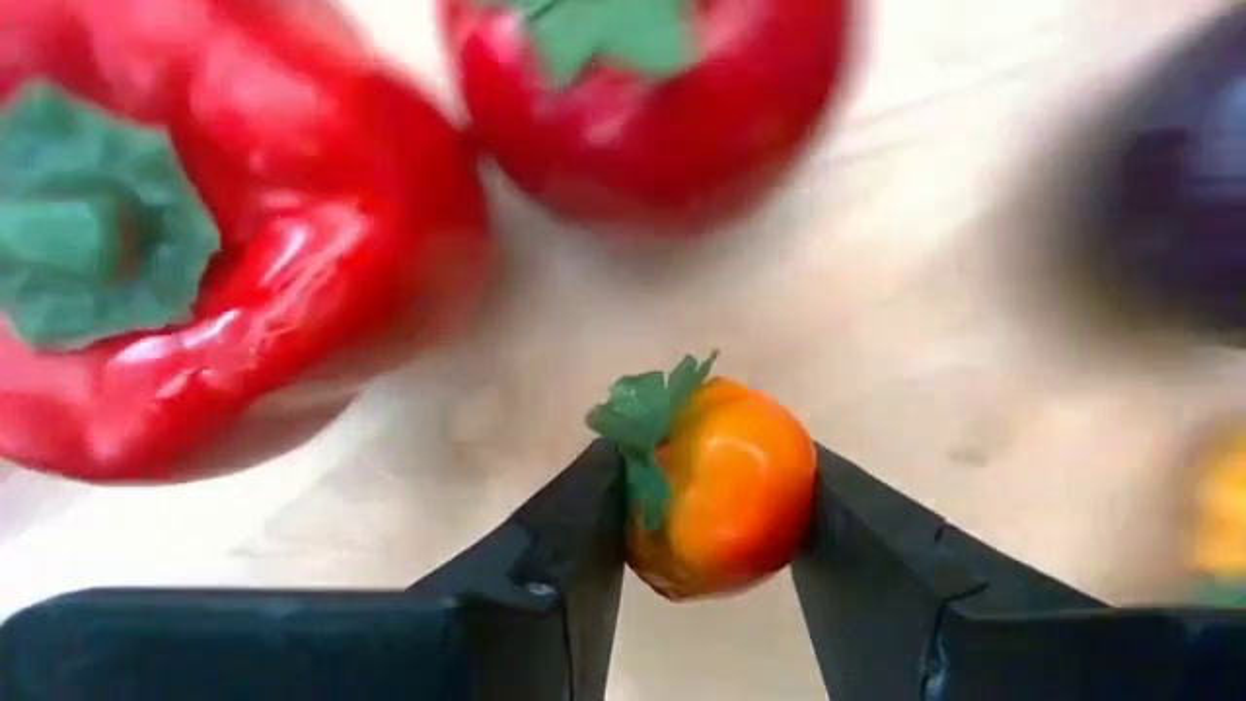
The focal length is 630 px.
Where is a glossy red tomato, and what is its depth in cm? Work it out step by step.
Location: (643, 148)
Endpoints: (472, 116), (820, 116)
Apparent size = 820 - 472 = 348 px
Actual size ≈ 5.2 cm
Distance = focal length · actual size / apparent size = 630 · 5.2 / 348 = 9.4 cm
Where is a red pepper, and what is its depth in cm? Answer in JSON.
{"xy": [326, 162], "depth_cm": 7.3}
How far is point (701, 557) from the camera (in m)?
0.080
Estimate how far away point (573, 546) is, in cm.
6.8
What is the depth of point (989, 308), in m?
0.146
